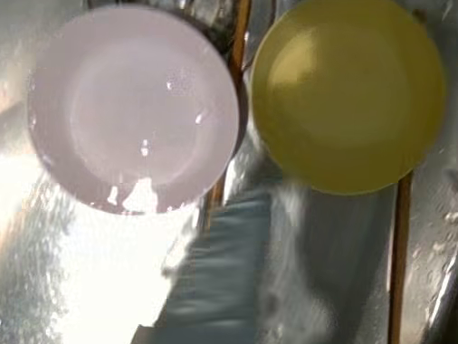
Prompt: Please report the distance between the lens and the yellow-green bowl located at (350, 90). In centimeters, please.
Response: ~35.8 centimeters

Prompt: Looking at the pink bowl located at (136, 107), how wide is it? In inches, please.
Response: ~4.9 inches

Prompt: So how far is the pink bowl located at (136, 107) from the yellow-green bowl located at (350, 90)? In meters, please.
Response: ~0.129 meters

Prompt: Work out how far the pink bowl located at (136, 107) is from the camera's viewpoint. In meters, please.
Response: ~0.345 meters

